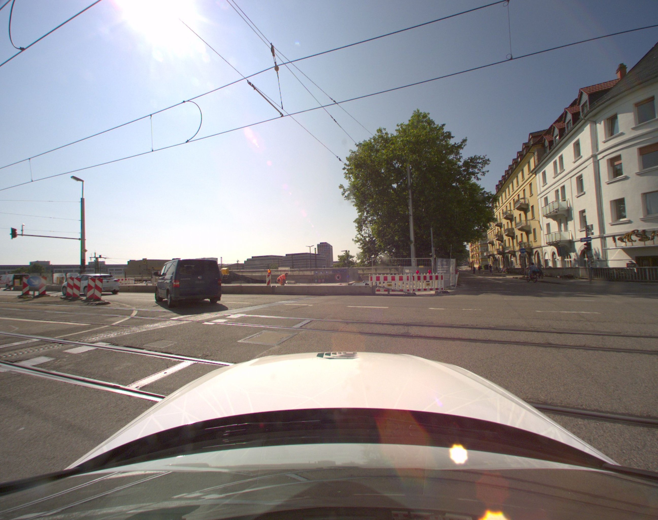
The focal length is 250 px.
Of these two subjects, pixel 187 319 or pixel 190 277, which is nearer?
pixel 187 319

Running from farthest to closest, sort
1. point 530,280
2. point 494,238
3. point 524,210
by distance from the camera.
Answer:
point 494,238, point 524,210, point 530,280

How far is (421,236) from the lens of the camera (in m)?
23.1

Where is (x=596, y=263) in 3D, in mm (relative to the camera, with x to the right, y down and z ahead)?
(23843, 405, 22362)

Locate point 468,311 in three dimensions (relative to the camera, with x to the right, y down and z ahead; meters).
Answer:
(4.12, 1.59, 7.53)

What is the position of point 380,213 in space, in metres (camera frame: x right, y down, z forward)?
(4.31, -4.07, 22.80)

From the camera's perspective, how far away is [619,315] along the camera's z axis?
6422mm

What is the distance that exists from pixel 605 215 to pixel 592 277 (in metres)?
8.06

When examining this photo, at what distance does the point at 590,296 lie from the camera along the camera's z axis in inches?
418

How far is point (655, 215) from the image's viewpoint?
697 inches

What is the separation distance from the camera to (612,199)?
2029 cm

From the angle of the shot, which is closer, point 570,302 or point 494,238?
point 570,302

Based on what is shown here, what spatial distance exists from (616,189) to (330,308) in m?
26.4

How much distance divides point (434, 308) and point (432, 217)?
47.1 ft

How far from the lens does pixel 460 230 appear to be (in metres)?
20.7

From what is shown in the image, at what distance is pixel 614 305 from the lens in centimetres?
804

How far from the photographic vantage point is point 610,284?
51.5ft

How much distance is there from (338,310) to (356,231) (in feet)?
75.2

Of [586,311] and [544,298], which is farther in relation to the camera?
[544,298]

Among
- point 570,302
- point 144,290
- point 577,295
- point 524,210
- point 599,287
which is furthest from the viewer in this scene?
point 524,210

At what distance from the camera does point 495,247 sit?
68.2 m

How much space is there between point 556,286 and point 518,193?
36.1 meters

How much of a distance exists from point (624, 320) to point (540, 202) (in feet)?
120
